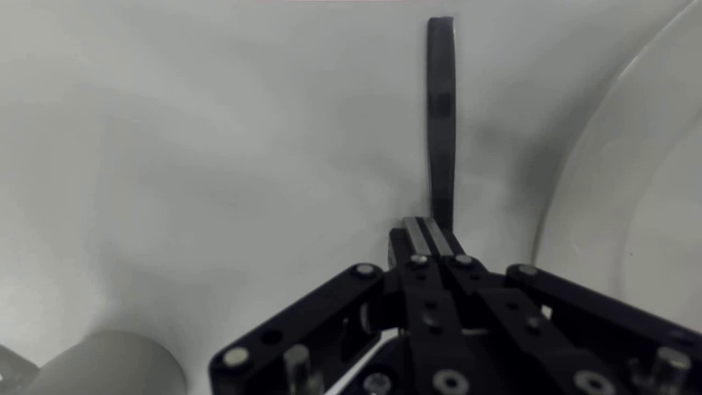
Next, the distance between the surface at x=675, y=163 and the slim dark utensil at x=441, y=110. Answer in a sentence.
The direct distance between the surface at x=675, y=163 and the slim dark utensil at x=441, y=110 works out to 95mm.

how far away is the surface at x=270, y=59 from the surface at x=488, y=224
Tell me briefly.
Straight-line distance, the surface at x=488, y=224 to the surface at x=270, y=59: 117mm.

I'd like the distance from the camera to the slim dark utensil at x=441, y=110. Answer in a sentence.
The slim dark utensil at x=441, y=110 has a depth from the camera of 155mm.

